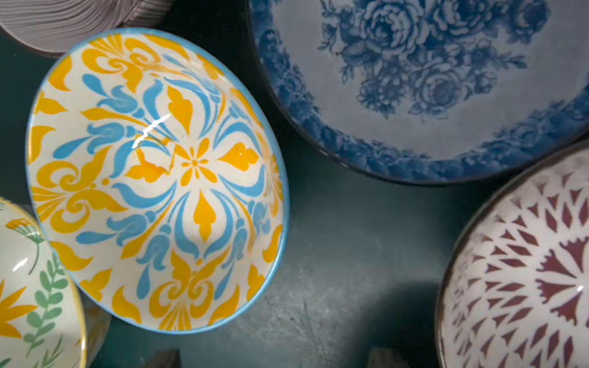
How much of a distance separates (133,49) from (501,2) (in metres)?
0.150

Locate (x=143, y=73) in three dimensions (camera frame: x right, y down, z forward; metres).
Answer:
(-0.072, -0.049, 0.163)

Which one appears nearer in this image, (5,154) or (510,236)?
(510,236)

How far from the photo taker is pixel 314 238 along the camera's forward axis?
0.632 feet

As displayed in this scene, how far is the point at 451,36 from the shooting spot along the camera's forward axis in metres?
0.154

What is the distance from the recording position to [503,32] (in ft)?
0.490

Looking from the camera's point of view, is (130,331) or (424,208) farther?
(130,331)

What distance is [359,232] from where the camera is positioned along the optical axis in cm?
18.6

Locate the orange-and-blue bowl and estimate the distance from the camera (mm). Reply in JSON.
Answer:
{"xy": [156, 181], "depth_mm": 194}

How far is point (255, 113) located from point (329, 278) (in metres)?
0.098

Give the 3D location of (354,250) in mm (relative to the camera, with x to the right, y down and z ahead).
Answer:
(29, 31, 188)

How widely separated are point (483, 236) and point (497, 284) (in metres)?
0.028

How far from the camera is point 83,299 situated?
188 mm

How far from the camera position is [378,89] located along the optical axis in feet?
0.528

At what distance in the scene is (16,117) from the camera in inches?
8.98

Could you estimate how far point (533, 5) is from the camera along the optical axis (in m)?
0.145

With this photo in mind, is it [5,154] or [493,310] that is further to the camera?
[5,154]

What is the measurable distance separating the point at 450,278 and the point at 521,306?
0.047 m
